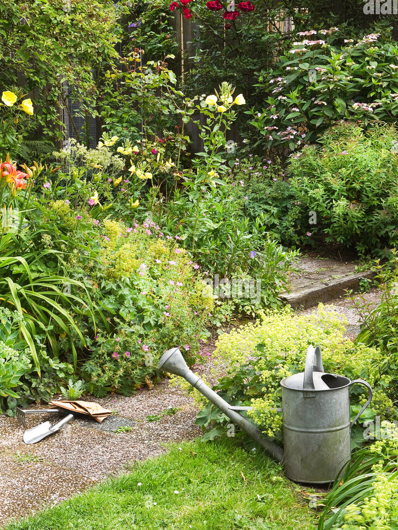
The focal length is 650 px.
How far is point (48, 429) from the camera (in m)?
3.28
